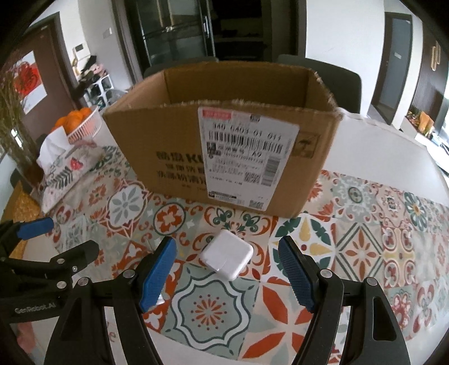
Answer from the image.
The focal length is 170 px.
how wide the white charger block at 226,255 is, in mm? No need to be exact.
44
